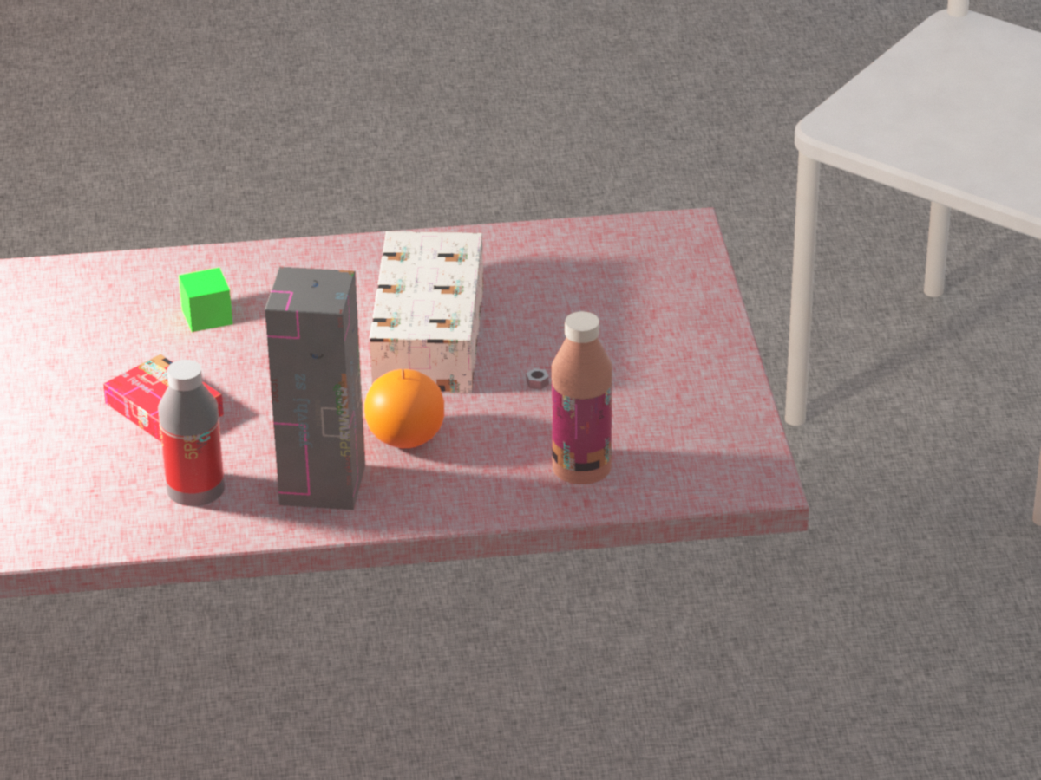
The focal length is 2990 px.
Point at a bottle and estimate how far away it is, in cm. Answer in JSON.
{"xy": [581, 404], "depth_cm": 267.9}
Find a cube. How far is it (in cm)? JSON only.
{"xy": [206, 299], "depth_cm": 291.8}
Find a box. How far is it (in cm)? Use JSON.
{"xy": [428, 307], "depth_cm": 285.5}
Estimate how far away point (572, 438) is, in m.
2.70
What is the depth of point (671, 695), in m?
3.64
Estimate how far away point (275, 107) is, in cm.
477.5
